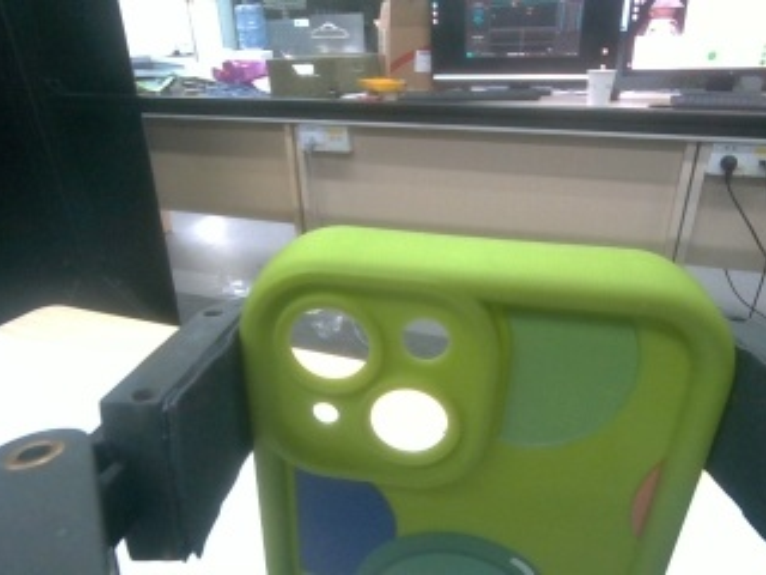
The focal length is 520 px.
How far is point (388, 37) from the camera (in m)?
1.766
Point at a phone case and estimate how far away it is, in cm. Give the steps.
Pixel: (491, 377)
Opposite edges: (250, 401), (724, 401)
Size in pixels = 724 - 250 = 474 px
Real size ≈ 7.6 cm
Distance = focal length × real size / size in pixels = 520 × 7.6 / 474 = 8.3 cm
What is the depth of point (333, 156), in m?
1.682
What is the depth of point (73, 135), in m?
1.306
